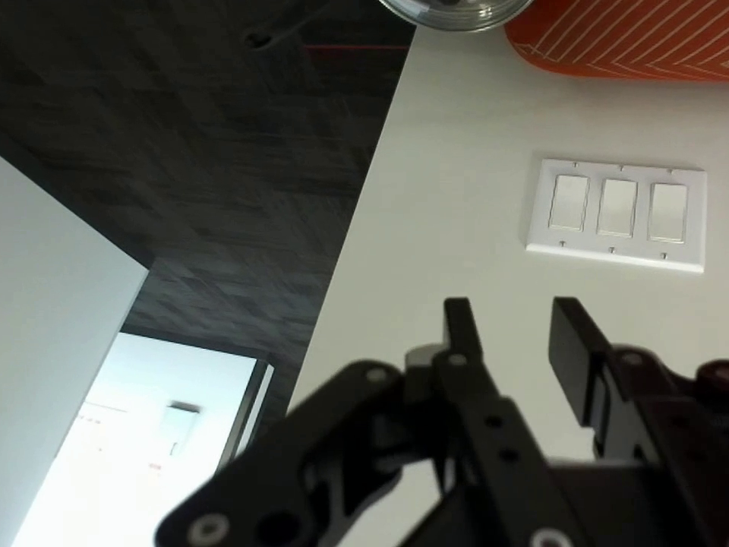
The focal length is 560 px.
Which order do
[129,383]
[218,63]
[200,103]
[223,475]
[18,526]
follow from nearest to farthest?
[223,475]
[218,63]
[200,103]
[18,526]
[129,383]

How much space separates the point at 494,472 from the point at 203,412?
217.67 inches

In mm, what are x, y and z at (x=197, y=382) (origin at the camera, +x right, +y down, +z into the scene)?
(-1566, 1033, 5411)

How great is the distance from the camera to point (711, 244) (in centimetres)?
50.1

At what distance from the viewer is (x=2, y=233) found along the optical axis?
11.482ft

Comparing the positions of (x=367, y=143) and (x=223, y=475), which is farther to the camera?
(x=367, y=143)

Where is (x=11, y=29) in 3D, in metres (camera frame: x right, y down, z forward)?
(-1.394, -0.970, 2.340)

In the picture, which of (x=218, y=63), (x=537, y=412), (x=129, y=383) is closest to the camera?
(x=537, y=412)

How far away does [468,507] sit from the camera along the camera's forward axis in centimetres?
8.5

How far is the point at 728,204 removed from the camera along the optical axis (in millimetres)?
513

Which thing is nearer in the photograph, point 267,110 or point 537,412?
point 537,412

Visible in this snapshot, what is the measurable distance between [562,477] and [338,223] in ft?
9.653

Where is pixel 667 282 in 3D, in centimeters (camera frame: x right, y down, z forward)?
(28.1, 0.9, 49.6)

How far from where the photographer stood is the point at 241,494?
0.089 metres

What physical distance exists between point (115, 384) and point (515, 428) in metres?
5.738

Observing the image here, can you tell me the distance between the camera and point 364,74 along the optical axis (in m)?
1.941

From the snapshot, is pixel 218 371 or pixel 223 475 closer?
pixel 223 475

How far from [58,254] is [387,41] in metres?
3.033

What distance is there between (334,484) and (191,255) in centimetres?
426.2

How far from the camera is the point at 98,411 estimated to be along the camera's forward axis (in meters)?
5.004

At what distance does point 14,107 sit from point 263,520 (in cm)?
346.7

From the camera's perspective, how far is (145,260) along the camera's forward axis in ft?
14.911

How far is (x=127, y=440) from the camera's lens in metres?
4.928
